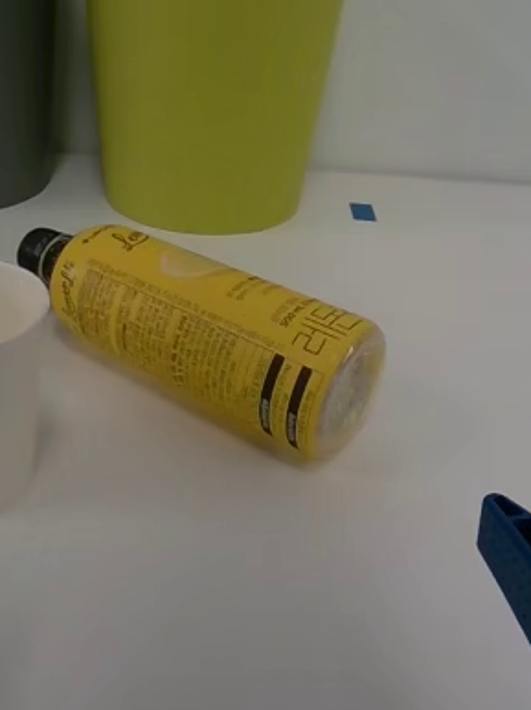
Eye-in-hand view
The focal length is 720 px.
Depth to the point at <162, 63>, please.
Roughly 45.5 cm from the viewpoint.

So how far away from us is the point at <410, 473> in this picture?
It's 32.9 cm away.

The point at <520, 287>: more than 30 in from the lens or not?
no

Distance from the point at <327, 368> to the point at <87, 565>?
That's roughly 11.7 cm.

